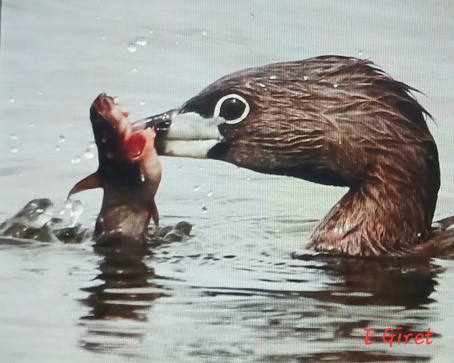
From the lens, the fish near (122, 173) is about 8 inches away.
